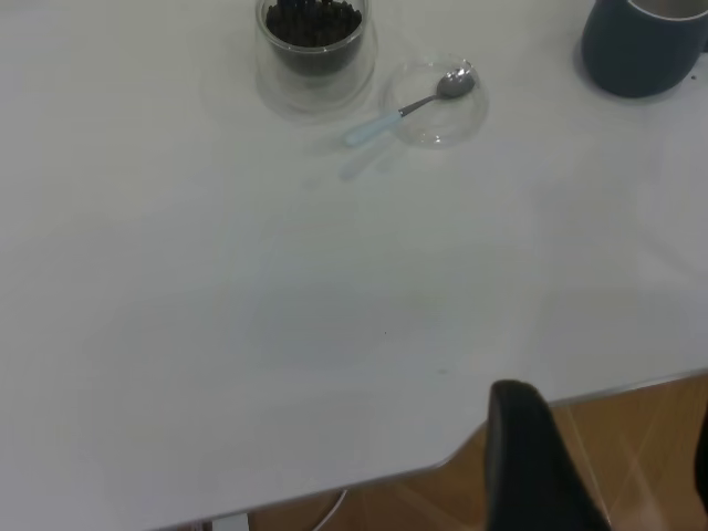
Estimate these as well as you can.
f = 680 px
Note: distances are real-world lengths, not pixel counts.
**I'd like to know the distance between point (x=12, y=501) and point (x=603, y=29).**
about 53.7 cm

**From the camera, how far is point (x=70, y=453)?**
about 45.9 cm

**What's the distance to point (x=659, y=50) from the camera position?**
about 51.8 cm

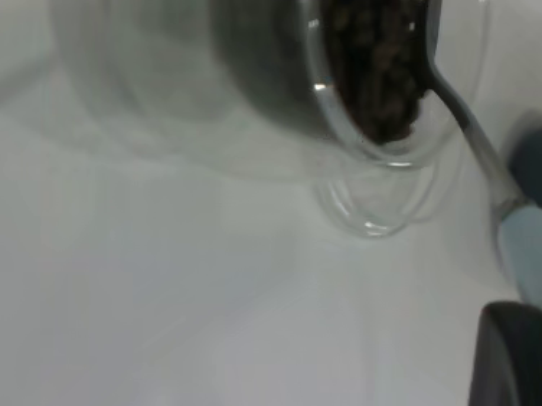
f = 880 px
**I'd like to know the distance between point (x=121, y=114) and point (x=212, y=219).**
about 5.5 cm

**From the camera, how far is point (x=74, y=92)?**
about 25.3 cm

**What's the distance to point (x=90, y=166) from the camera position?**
about 26.0 cm

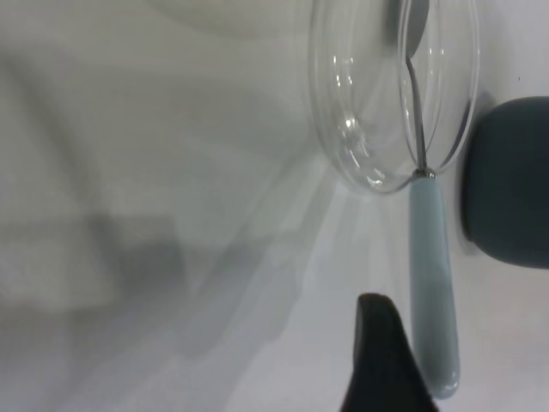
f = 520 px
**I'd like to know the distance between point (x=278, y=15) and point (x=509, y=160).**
about 15.8 cm

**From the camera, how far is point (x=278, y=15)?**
about 15.6 cm

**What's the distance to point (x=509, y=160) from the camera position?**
about 26.0 cm

